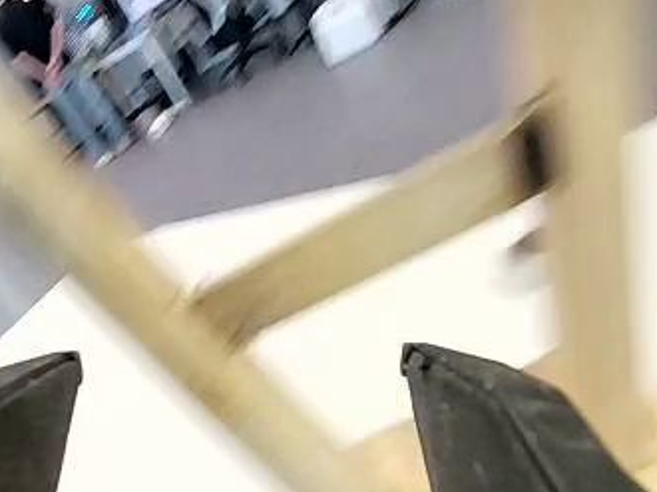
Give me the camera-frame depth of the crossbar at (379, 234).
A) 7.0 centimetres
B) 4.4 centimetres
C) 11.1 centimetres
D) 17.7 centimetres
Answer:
D
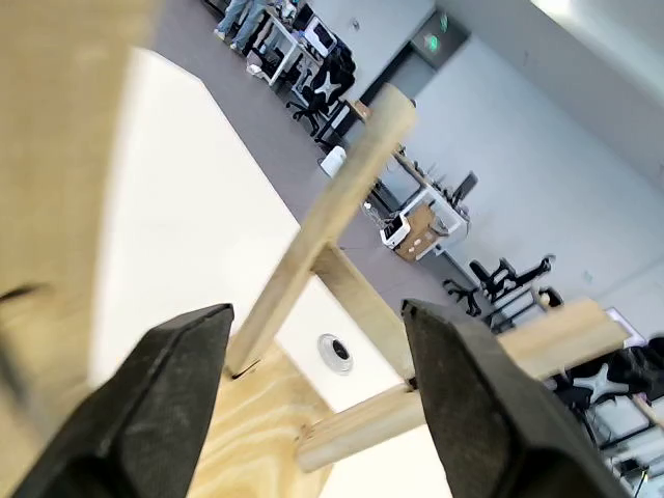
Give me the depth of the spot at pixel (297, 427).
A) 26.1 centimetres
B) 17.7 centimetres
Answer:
A
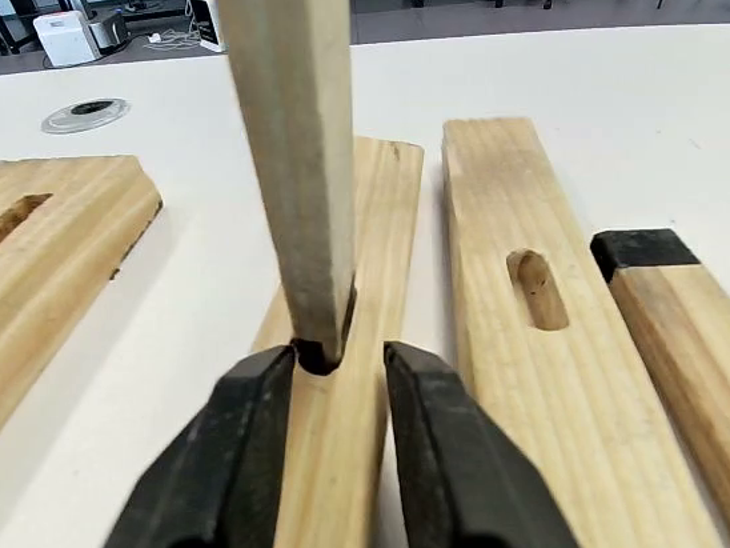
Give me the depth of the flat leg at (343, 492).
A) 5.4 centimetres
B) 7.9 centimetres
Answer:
B
